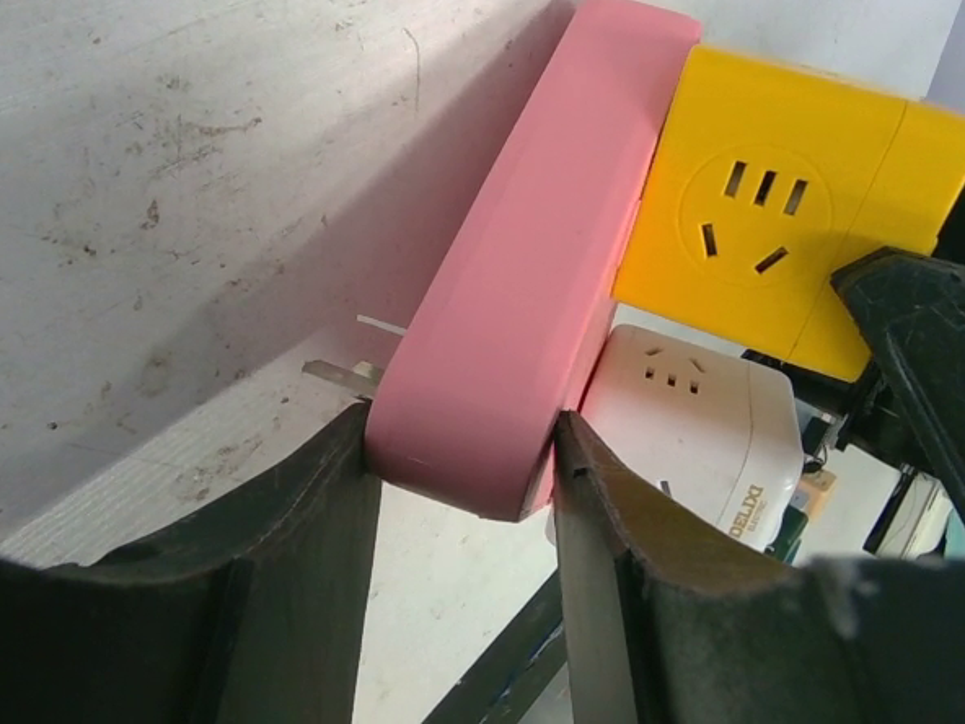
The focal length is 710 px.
In which lateral direction, left or right, does the white adapter at pixel (693,414) sit relative to the gripper? -> Hmm, right.
Estimate how far the yellow plug cube at pixel (783,204) sits to the left or right of the gripper tips. -> Roughly 6.5 cm right.
If the gripper moves 3 cm in the direction it points, is it still short of the pink socket block at pixel (524,284), or not? Answer yes or no. -> No.
